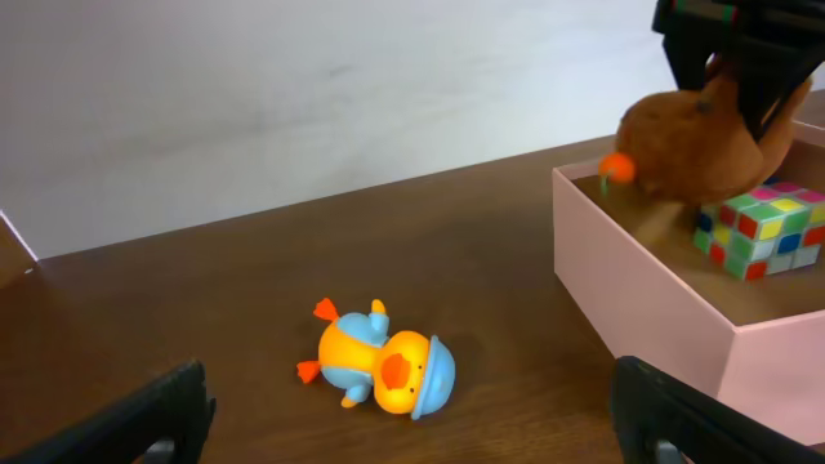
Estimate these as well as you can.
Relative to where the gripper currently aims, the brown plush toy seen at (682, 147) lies sixteen centimetres right and one centimetre up.
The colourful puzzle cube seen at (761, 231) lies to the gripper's right.
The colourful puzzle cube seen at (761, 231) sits thirty centimetres from the camera.
